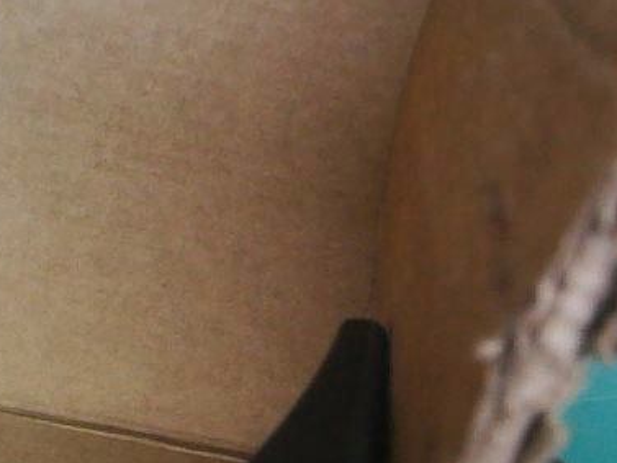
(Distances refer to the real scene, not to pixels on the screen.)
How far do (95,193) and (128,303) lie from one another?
1.01 inches

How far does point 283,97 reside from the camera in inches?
6.48

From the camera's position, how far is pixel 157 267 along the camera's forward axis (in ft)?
0.597

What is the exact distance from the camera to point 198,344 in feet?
0.614

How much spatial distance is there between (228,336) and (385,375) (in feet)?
0.284

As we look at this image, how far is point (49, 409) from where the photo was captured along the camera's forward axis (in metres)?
0.198

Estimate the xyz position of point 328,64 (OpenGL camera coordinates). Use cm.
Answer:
(0.4, 3.4, -16.1)

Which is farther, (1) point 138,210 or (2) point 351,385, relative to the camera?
(1) point 138,210

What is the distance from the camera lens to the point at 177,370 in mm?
190

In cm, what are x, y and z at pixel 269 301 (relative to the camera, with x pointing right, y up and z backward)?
(-0.8, -1.5, -18.2)

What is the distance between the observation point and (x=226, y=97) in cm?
16.6

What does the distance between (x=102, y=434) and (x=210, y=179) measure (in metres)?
0.068

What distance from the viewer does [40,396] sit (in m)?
0.197

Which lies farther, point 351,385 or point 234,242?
point 234,242

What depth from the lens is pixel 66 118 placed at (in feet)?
0.564

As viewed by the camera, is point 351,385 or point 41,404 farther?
point 41,404

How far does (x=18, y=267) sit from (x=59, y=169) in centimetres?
2.5

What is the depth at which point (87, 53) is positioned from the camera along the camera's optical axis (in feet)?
0.545

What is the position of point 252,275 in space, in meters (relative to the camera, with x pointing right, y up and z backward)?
(-0.012, -0.010, -0.180)

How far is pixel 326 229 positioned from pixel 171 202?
0.033 metres
